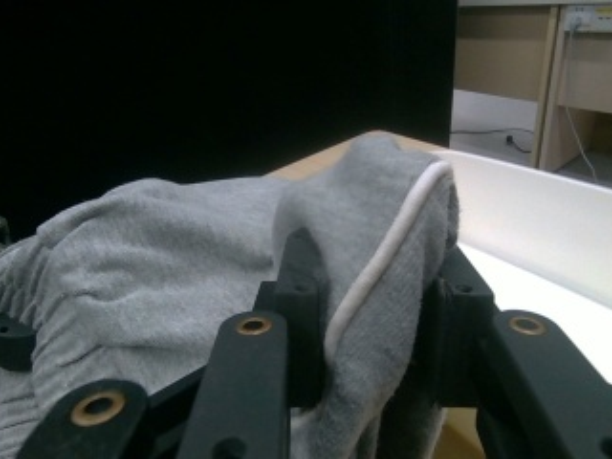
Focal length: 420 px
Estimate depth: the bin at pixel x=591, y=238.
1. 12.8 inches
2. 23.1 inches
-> 1
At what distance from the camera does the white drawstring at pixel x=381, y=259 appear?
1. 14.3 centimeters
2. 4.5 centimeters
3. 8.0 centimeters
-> 3
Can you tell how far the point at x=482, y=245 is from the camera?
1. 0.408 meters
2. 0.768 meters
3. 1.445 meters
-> 1
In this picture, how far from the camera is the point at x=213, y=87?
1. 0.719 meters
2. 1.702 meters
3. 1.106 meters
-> 3
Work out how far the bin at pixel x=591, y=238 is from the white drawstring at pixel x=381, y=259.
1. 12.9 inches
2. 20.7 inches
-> 1
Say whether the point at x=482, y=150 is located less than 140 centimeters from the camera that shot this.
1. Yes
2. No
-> 2
